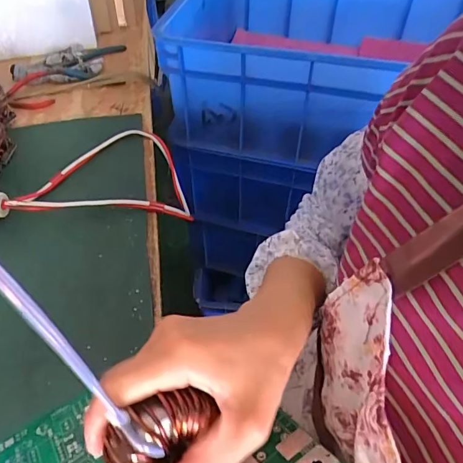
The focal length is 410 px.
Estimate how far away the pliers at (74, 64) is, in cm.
71.2
